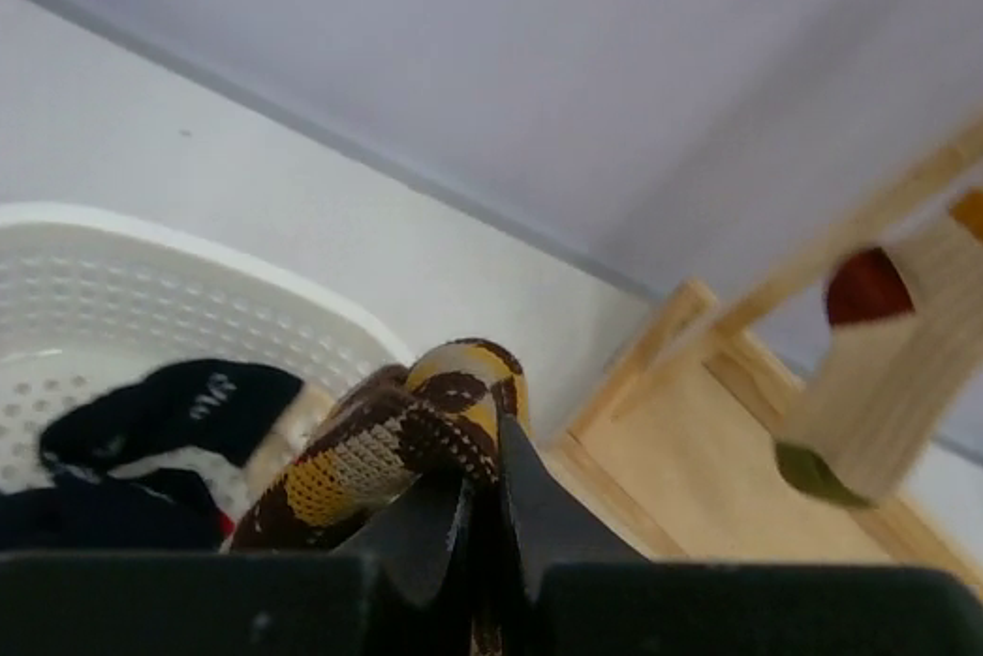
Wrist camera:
Question: Measure how far the white basket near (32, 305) is from the gripper's fingertips. Answer in cm. Number only.
Answer: 29.4

Question: Figure out whether the sock near (925, 305) lies left or right of the hand.
Answer: right

